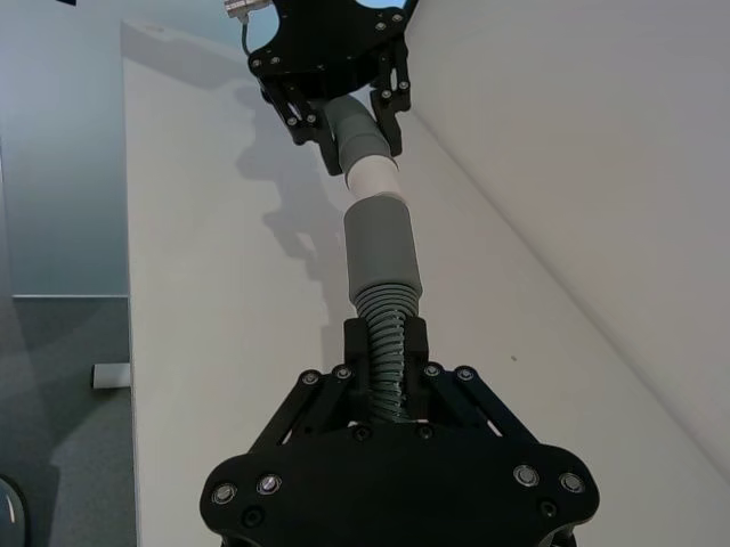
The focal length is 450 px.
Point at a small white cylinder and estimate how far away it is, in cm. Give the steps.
Pixel: (373, 173)
Endpoints: (347, 177), (397, 178)
Apparent size = √((397 − 347)² + (178 − 177)²) = 50 px
Actual size ≈ 2.4 cm
Depth = focal length × actual size ÷ apparent size = 450 × 2.4 ÷ 50 = 21.6 cm
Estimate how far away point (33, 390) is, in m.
1.08
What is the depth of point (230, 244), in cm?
40.7
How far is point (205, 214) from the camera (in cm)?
42.5
